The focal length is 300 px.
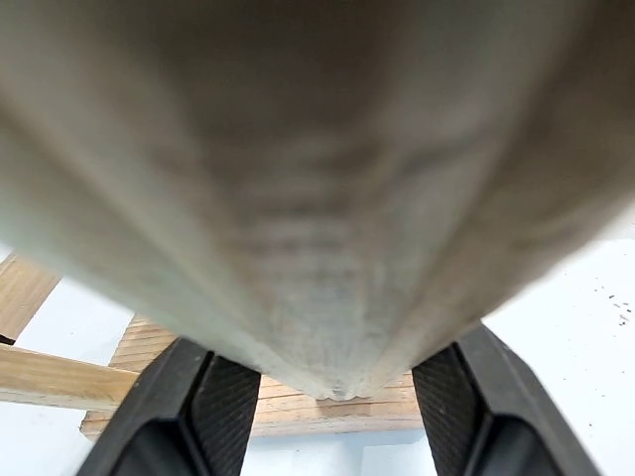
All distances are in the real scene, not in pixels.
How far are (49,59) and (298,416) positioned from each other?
0.15 meters

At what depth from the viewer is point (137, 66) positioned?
30 mm

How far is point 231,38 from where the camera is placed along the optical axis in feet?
0.09

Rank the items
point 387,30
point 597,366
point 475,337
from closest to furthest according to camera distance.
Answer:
point 387,30 < point 475,337 < point 597,366

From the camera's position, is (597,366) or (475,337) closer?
(475,337)

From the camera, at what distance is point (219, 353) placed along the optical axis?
66 millimetres

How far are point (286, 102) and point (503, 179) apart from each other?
28 mm

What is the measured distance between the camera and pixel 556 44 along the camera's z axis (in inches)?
1.15

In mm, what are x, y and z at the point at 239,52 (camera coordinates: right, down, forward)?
(-8, -20, 29)

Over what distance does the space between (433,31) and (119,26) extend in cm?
2.9

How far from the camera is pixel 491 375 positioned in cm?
5.8

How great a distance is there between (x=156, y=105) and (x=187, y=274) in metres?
0.03

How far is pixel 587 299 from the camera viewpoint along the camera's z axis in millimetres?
218

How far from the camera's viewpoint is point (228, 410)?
0.07 metres

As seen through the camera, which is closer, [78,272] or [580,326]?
[78,272]

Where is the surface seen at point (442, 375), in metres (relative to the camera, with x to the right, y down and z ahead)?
(0.026, 0.027, 0.067)

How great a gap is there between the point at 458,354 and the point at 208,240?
5.3 centimetres

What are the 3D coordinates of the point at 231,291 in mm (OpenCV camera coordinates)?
(-16, 6, 51)

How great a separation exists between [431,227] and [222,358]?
0.05 metres

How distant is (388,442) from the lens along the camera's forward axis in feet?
0.57

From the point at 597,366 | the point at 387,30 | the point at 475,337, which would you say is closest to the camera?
the point at 387,30

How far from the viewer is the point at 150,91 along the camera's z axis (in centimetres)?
3.1
